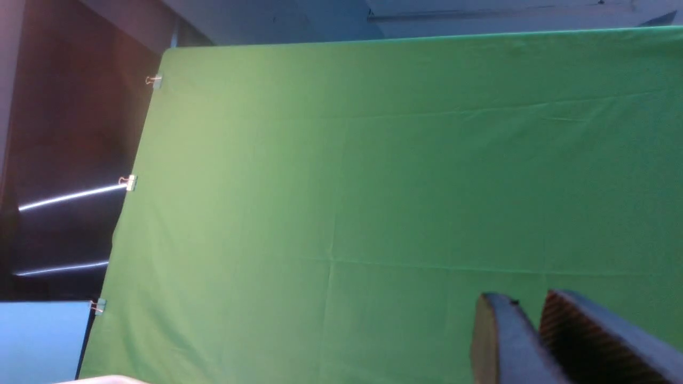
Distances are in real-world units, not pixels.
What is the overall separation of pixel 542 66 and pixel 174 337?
29.46 inches

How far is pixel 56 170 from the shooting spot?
1.04 m

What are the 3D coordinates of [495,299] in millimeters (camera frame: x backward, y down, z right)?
(-104, 21, 31)

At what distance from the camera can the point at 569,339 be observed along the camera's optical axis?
96mm

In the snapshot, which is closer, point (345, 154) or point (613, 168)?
point (613, 168)

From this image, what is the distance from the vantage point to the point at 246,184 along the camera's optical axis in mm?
881

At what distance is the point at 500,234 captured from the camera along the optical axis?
685 mm

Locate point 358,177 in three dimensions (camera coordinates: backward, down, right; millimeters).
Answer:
(-797, -38, 11)

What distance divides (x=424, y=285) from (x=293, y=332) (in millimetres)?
228

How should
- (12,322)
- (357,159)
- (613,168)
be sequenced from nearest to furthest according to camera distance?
1. (613,168)
2. (357,159)
3. (12,322)

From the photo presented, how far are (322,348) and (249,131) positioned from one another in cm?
41.7

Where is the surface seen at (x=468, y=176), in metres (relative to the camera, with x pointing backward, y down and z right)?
(-0.725, -0.036, 0.175)

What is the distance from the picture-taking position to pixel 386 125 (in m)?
0.80

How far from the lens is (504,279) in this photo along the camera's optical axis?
669 mm

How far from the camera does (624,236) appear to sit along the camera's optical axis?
62.5cm

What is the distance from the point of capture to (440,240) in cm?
71.8

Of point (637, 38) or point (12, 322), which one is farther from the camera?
point (12, 322)

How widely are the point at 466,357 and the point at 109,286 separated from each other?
66.7 cm

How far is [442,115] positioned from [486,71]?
9.5cm

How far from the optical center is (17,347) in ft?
3.45

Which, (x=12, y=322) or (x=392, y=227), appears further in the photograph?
(x=12, y=322)

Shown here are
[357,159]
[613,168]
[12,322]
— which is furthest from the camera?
[12,322]

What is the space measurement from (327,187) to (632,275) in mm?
458
